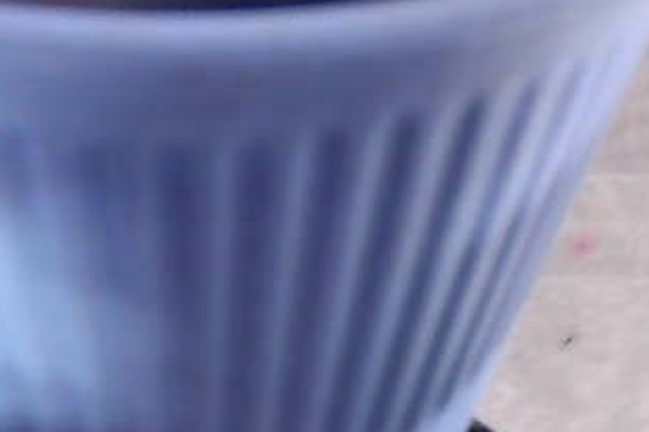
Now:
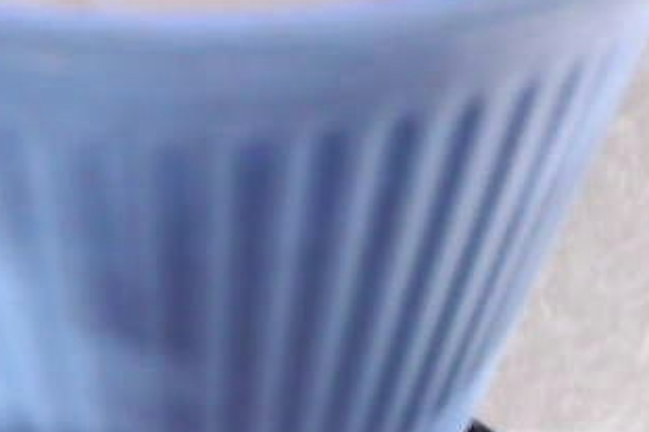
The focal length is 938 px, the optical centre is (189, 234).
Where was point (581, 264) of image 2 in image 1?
out of view
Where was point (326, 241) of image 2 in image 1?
moved
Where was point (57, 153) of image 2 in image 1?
moved
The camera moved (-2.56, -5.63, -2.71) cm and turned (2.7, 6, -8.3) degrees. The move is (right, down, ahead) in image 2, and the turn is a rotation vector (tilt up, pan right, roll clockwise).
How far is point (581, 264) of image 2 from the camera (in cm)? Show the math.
Match in image 1: out of view, so can't triangulate
Estimated depth ~ 29.6 cm
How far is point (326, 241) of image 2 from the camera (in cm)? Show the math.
Match in image 1: it moved, so can't triangulate
Estimated depth ~ 6.4 cm
